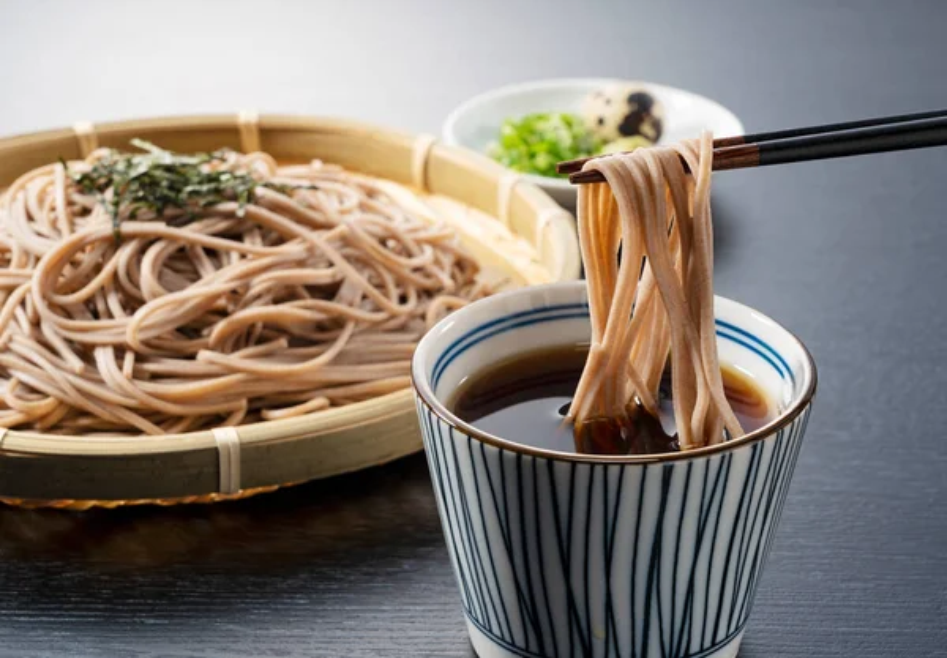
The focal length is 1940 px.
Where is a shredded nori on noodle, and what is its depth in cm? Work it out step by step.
Location: (166, 183)
Edges: (68, 174), (314, 186)
Size in pixels = √((314 - 68)² + (186 - 174)²) = 246 px
Real size ≈ 6.6 cm
Distance from the camera = focal length · real size / size in pixels = 1940 · 6.6 / 246 = 52.0 cm
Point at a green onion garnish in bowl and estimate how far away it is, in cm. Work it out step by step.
Location: (542, 142)
Edges: (488, 149), (597, 138)
Size in pixels = √((597 - 488)² + (149 - 138)²) = 110 px
Real size ≈ 3.7 cm
Distance from the camera = focal length · real size / size in pixels = 1940 · 3.7 / 110 = 65.3 cm
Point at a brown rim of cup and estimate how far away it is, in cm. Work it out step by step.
Location: (628, 458)
Edges: (442, 420), (812, 401)
Size in pixels = √((812 - 442)² + (420 - 401)²) = 370 px
Real size ≈ 6.8 cm
Distance from the camera = focal length · real size / size in pixels = 1940 · 6.8 / 370 = 35.7 cm
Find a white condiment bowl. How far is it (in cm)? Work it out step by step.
Location: (570, 100)
Edges: (444, 122), (731, 112)
Size in pixels = √((731 - 444)² + (122 - 112)²) = 287 px
Real size ≈ 10.2 cm
Distance from the camera = focal length · real size / size in pixels = 1940 · 10.2 / 287 = 68.9 cm
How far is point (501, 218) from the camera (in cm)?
57.7
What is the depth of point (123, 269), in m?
0.502
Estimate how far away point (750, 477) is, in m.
0.355
